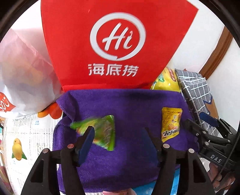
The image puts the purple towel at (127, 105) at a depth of 0.23 m.
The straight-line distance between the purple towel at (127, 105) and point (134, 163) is 0.14 m.
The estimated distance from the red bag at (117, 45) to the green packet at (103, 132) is 0.15 m.
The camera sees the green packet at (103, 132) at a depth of 0.16 m.
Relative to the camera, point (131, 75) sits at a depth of 0.18 m.
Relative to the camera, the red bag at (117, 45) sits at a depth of 0.12 m.
